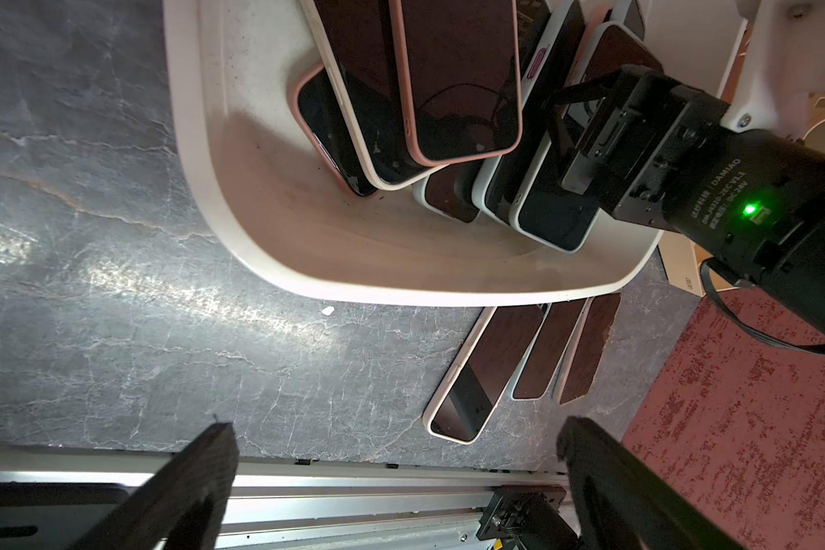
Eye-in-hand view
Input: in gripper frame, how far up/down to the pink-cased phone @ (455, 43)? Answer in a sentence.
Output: The up/down move of the end effector in its own frame that lines it up with the pink-cased phone @ (455, 43) is 9.4 cm up.
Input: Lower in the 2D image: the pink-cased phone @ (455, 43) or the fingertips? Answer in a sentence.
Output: The fingertips are lower in the 2D image.
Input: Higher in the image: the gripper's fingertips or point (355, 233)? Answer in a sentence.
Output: In the image, point (355, 233) appears higher than the gripper's fingertips.
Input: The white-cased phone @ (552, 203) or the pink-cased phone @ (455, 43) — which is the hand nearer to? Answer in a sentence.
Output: Considering the white-cased phone @ (552, 203) and the pink-cased phone @ (455, 43), the one nearest the gripper tips turns out to be the pink-cased phone.
